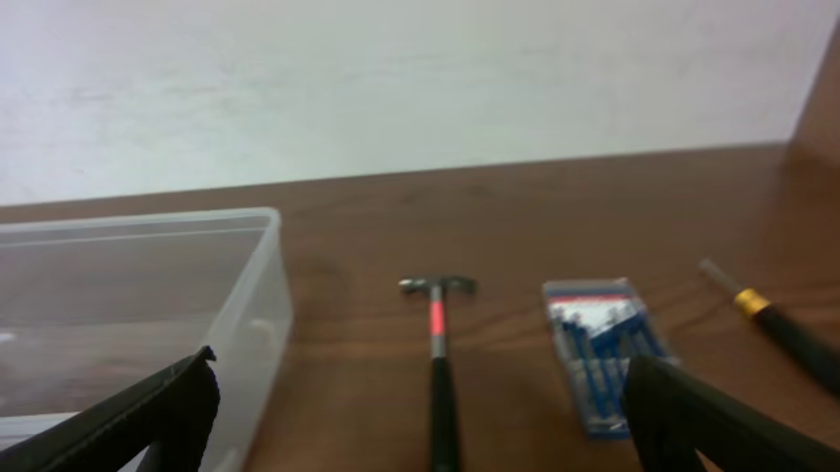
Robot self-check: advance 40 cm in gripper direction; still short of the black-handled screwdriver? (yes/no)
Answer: No.
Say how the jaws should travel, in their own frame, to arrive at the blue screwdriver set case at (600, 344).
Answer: 13.5 cm right, 13.3 cm down, 18.1 cm forward.
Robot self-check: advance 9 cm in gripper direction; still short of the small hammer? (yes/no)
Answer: Yes.
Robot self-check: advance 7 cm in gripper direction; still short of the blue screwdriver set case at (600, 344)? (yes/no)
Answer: Yes.
